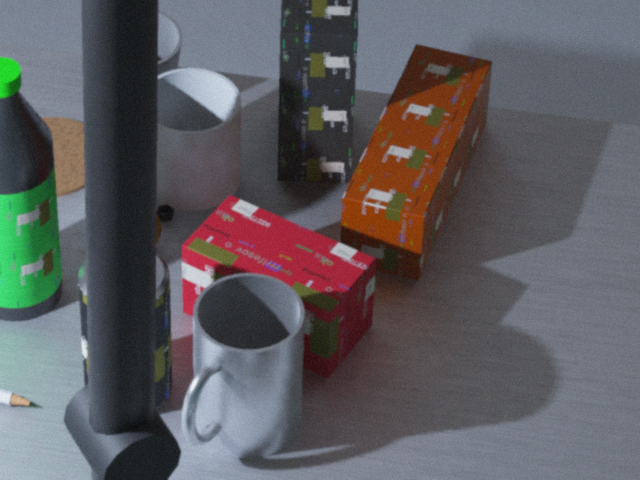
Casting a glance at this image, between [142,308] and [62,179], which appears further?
[62,179]

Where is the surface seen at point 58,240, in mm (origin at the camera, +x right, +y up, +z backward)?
(-201, 0, -1848)

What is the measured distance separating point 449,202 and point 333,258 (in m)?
0.176

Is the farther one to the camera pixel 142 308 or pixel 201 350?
pixel 201 350

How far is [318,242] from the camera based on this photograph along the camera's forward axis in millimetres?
1831

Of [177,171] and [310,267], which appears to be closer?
[310,267]

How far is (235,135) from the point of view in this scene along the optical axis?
193.4cm

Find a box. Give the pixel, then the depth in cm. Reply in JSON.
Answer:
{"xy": [317, 90], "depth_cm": 192.0}

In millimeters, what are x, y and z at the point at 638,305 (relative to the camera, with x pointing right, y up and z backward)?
(251, -52, -1896)

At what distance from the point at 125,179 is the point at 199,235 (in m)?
0.416

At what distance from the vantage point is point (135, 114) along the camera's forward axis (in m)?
1.386

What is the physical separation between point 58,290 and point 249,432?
221mm

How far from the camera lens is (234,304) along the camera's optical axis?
1766 millimetres

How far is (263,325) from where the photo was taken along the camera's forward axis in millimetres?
1781

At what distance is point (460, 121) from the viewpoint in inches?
76.47

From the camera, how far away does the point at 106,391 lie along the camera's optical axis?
1.543 m

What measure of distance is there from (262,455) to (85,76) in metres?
0.474

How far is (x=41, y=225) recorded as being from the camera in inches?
71.19
